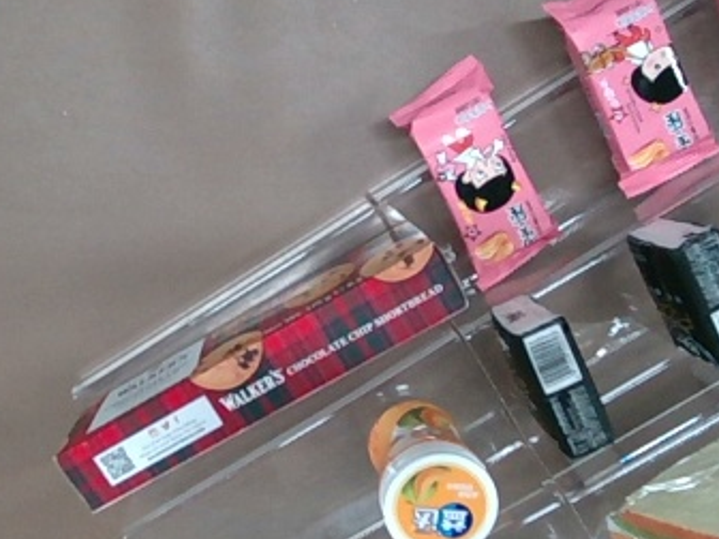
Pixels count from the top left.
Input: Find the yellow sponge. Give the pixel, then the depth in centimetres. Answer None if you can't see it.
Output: None
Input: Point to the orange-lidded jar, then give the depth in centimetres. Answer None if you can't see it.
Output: (435,499), 40.2 centimeters
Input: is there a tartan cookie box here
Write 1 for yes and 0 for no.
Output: 1
